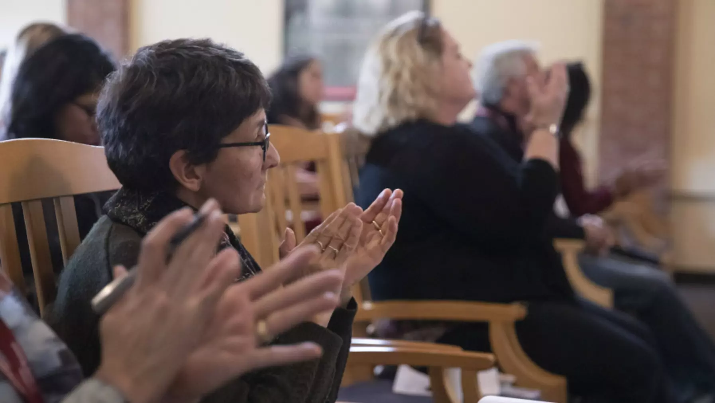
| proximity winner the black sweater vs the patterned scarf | patterned scarf |
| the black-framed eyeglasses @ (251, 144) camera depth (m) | 1.59 |
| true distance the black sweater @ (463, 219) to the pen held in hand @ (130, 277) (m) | 1.21 |
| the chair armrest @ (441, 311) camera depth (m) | 2.28 |
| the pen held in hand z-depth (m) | 1.19 |
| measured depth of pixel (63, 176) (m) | 1.64 |
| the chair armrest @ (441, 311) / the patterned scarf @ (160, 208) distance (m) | 0.87 |
